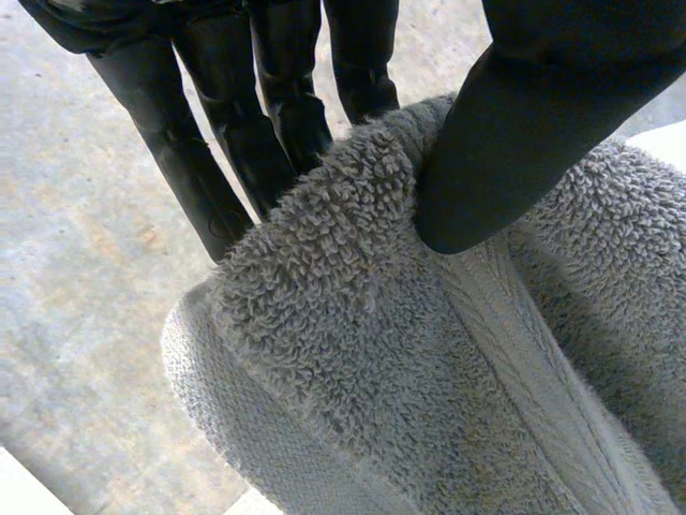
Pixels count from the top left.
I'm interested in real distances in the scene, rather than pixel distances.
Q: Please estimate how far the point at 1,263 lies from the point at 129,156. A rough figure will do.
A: Approximately 22 cm
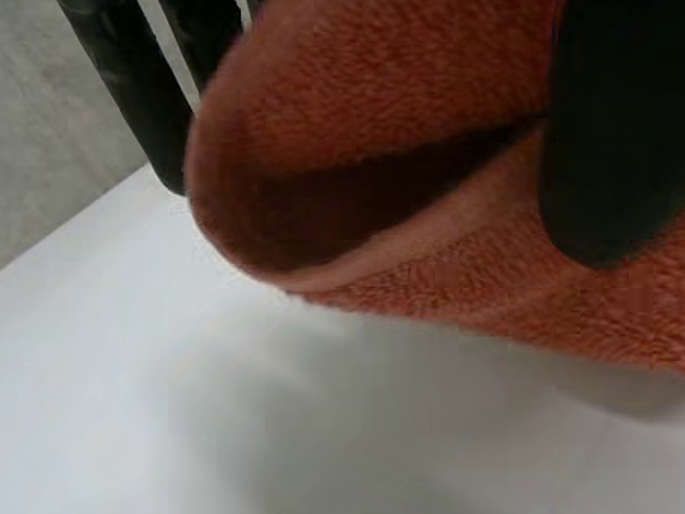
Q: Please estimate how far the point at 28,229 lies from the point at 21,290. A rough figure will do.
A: Approximately 13 cm
